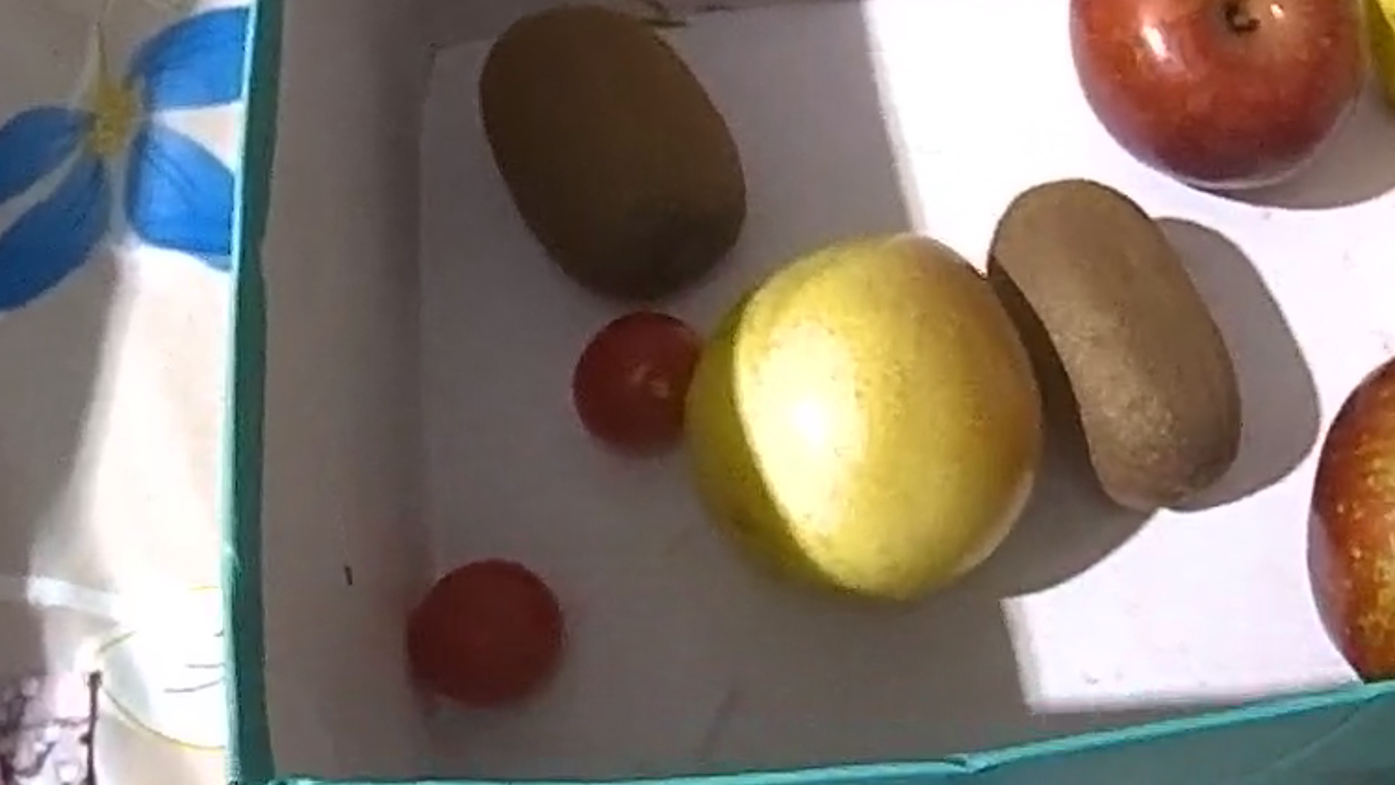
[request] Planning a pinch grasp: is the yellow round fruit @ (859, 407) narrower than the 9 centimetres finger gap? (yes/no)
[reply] Yes.
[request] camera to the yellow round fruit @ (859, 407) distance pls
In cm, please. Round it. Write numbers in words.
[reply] Twenty-two centimetres.
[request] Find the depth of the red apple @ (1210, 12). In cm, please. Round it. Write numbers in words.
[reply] Twenty-five centimetres.
